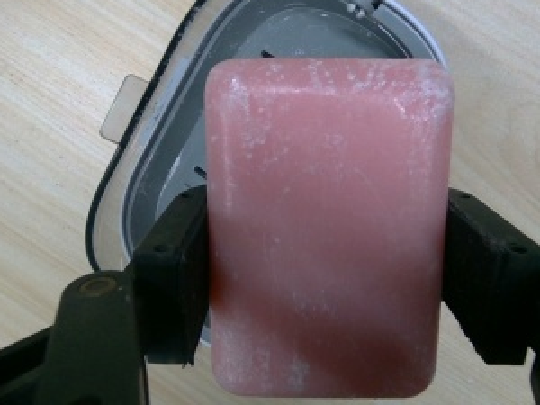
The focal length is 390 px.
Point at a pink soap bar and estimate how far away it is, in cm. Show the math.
Position in the image: (328, 130)
Endpoints: (209, 228), (443, 228)
Span in the image = 443 - 209 = 234 px
True span ~ 4.9 cm
Depth = focal length * true span / span in the image = 390 * 4.9 / 234 = 8.2 cm
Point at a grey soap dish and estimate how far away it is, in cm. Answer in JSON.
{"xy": [265, 15], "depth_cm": 13.3}
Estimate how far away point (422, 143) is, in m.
0.07
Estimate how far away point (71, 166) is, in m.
0.19
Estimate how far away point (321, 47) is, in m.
0.13
